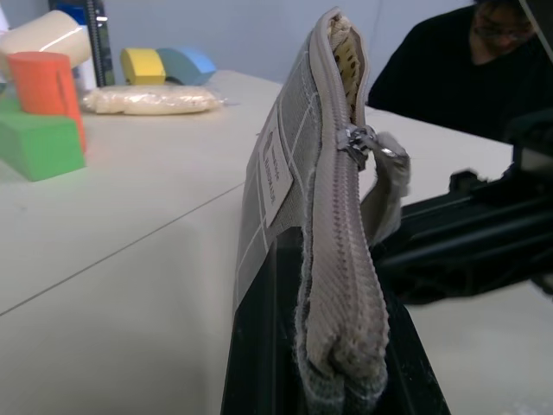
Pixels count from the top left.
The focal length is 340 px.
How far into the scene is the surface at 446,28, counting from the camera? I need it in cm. Around 87.3 cm.
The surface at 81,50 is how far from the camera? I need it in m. Looks like 0.408 m.
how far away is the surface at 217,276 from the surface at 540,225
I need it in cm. Around 18.2 cm, point to point.
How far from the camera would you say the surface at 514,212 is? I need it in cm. It's about 9.7 cm away.
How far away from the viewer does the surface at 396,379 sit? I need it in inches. 2.2 in from the camera.
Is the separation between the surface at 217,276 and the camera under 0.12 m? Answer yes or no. no
